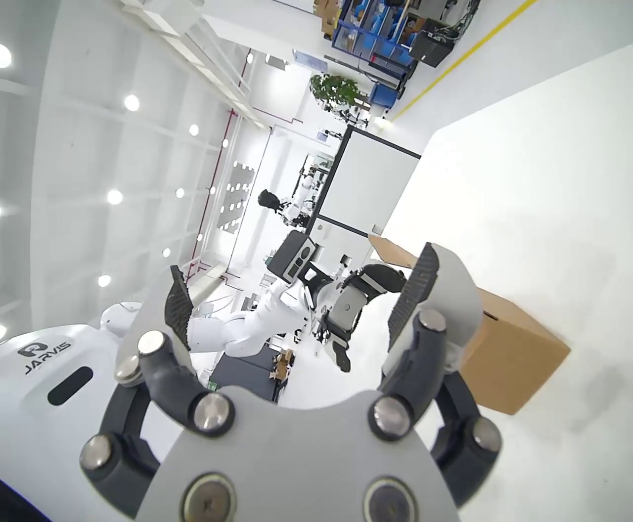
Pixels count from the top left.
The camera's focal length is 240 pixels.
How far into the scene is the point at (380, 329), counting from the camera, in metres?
~0.505 metres
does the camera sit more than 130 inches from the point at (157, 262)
yes
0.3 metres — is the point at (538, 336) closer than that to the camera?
yes
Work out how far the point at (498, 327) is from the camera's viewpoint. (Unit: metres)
~0.170 metres
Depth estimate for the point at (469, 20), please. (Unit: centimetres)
~215.3 centimetres
